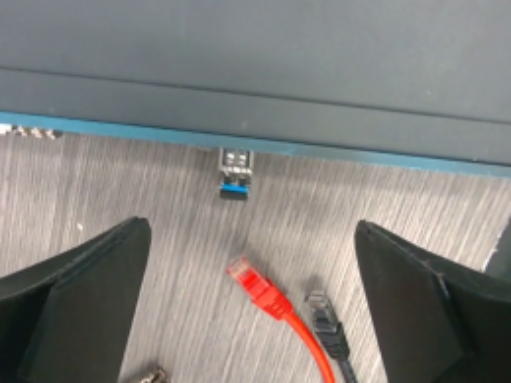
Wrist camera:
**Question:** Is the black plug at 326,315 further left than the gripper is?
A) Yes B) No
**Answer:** B

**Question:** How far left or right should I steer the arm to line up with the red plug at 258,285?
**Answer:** 0.2 centimeters right

